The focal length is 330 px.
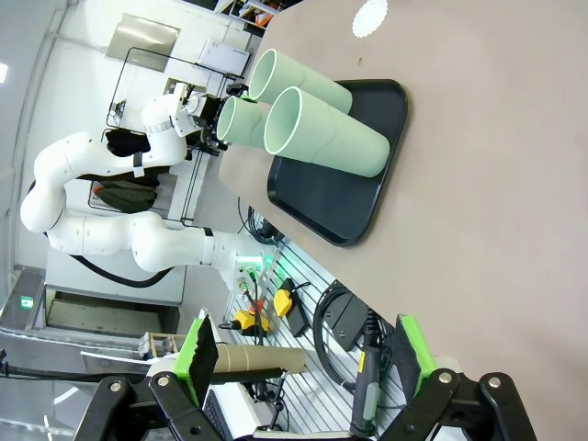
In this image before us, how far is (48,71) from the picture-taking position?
2320 mm

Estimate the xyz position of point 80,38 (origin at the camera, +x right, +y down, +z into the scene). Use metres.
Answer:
(-1.899, -1.785, 2.325)

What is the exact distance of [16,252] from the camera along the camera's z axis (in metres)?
2.881

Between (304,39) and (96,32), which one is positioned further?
(96,32)

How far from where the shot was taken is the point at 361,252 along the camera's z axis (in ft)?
1.537

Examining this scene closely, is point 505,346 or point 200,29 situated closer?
point 505,346

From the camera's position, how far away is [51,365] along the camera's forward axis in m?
2.543

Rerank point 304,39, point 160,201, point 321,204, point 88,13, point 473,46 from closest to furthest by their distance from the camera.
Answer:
point 473,46
point 321,204
point 304,39
point 88,13
point 160,201

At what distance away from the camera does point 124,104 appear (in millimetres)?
2780

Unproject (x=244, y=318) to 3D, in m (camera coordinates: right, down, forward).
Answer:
(-0.100, 0.218, 0.809)

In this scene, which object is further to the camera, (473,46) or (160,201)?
(160,201)

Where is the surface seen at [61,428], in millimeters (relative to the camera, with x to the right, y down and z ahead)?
(-2153, 1906, 2283)

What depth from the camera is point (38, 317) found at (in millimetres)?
2935

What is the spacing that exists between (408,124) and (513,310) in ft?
0.883

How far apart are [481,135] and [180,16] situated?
323.1 centimetres

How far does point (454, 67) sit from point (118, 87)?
315.8 centimetres

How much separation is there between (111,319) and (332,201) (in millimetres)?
3907

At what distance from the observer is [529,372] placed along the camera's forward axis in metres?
0.237

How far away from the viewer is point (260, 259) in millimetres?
874

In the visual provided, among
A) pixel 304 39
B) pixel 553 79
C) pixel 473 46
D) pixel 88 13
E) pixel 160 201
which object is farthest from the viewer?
pixel 160 201

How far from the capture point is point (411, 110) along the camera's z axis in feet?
1.343

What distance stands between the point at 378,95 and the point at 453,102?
0.425 ft

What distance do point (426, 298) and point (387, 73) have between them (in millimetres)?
331
